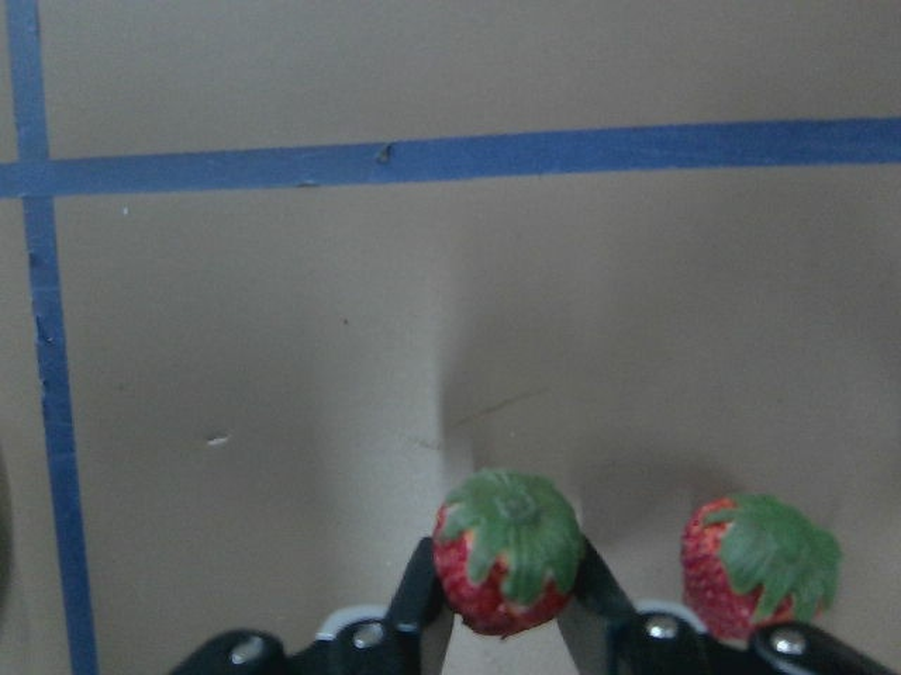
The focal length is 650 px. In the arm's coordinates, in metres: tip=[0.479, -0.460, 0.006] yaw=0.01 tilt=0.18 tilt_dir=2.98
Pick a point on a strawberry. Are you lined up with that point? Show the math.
Strawberry: pixel (506, 556)
Going straight down, the gripper lands at: (502, 574)
Error right in the picture ≈ 0.005 m
Error up in the picture ≈ 0.018 m
Picture right, in the arm's axes = (cos(yaw), sin(yaw)) = (cos(0.01), sin(0.01)) = (1.000, 0.010)
Picture up, in the arm's axes = (-sin(yaw), cos(yaw)) = (-0.010, 1.000)
Move = error right × picture right + error up × picture up = 0.005 × (1.000, 0.010) + 0.018 × (-0.010, 1.000) = (0.005, 0.018) m
Target = tip + move = (0.479, -0.460) + (0.005, 0.018) = (0.484, -0.442) m
Length of the move = √(0.005² + 0.018²) = 0.019 m
Lined up (within 0.02 m)? 0.019 < 0.02, so yes
